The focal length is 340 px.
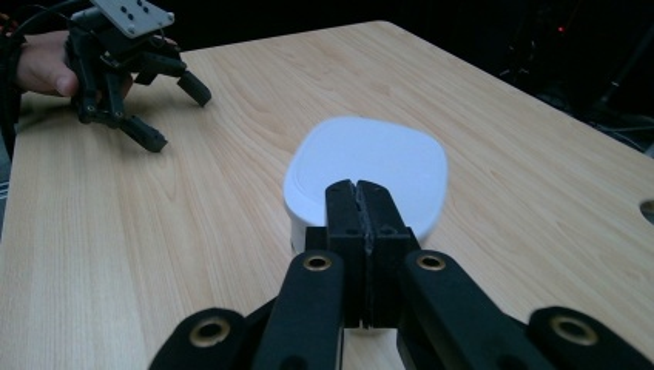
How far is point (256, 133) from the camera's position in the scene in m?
0.376

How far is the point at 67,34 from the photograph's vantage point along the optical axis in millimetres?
340

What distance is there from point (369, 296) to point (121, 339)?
0.204m

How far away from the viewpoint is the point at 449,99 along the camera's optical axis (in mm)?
453

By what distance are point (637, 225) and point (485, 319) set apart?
0.355 m

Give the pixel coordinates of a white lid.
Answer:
(367, 170)

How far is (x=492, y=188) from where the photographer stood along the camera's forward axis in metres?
0.328

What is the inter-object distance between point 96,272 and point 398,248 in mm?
253

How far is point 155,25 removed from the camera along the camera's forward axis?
320mm

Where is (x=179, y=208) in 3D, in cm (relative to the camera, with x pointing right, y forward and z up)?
(-12.8, 29.1, -2.1)

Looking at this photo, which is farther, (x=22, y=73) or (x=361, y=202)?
(x=22, y=73)

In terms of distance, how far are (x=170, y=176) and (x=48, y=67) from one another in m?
0.164

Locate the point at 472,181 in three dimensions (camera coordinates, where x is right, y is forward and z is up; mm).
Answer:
(146, 335, 4)

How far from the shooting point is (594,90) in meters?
1.802

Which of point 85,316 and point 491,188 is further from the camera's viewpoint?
point 491,188

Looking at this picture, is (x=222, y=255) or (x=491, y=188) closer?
(x=222, y=255)

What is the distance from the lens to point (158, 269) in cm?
24.8

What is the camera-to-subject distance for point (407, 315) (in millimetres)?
73
